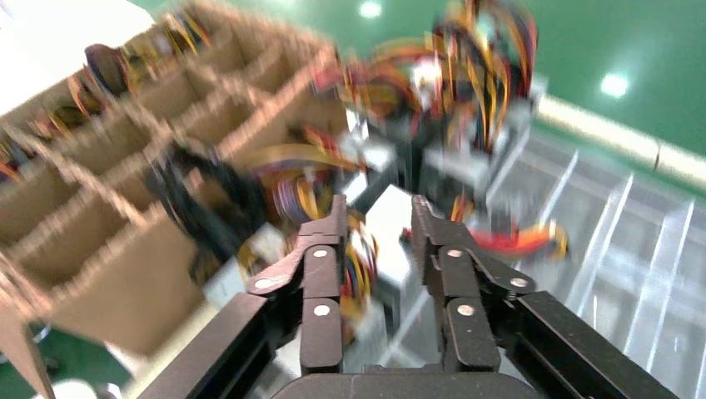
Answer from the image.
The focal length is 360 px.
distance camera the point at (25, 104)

The depth is 37.7cm.

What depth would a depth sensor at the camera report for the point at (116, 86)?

That's 41.0cm.

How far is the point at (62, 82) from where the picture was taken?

39.4cm.

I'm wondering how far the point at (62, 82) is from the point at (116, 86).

~5.1cm

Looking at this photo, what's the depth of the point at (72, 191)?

Roughly 37.8cm.

